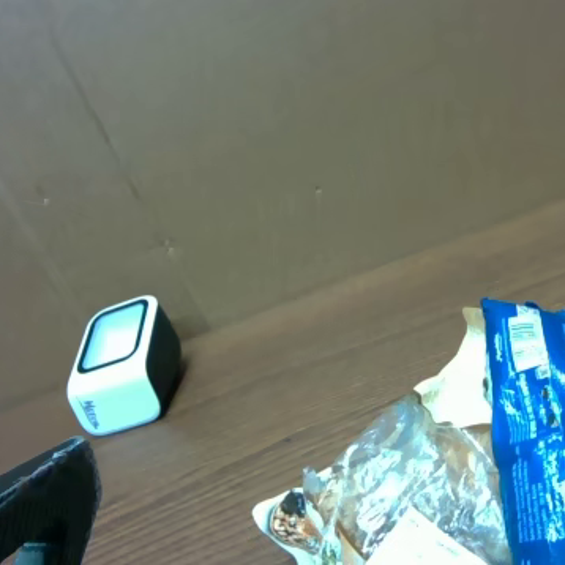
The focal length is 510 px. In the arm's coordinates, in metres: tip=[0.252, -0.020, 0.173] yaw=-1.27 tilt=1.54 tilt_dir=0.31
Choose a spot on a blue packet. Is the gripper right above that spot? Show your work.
Blue packet: at (545, 425)
Spot straight below the gripper: below the image
Gap right in the image ≈ 0.057 m
Gap up in the image ≈ 0.119 m
Image right, in the arm's axes = (cos(yaw), sin(yaw)) = (cos(-1.27), sin(-1.27)) = (0.296, -0.955)
Image up, in the arm's axes = (-sin(yaw), cos(yaw)) = (0.955, 0.296)
Move = gap right × image right + gap up × image up = 0.057 × (0.296, -0.955) + 0.119 × (0.955, 0.296) = (0.131, -0.019) m
Target = tip + move = (0.252, -0.020) + (0.131, -0.019) = (0.383, -0.039) m
Length of the move = √(0.131² + (-0.019)²) = 0.132 m
Lined up (within 0.02 m)? 0.132 ≥ 0.02, so no
